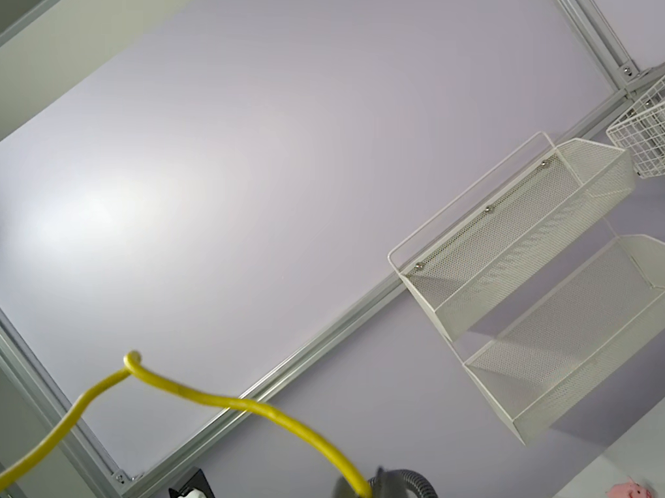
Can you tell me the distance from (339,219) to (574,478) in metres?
0.53

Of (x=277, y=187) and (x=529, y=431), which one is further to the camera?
(x=277, y=187)

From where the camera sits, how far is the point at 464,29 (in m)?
0.70

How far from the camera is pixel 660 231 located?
2.319 feet

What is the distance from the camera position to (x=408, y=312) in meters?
0.71

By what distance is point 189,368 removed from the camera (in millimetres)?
717

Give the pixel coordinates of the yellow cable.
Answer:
[262, 409]

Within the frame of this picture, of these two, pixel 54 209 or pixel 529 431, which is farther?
pixel 54 209

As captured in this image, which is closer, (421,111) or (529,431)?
(529,431)

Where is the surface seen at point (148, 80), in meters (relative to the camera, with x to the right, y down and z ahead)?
(-0.286, -0.248, 0.713)

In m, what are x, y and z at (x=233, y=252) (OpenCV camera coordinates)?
(-0.154, 0.005, 0.714)

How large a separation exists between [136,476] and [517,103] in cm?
82.7

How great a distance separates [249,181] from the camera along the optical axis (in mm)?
712

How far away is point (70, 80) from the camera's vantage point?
89.9 centimetres

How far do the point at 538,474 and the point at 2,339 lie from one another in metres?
0.85

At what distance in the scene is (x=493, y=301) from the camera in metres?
0.58

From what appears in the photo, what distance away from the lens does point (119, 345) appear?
71.8 centimetres

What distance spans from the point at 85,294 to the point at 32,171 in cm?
19.7
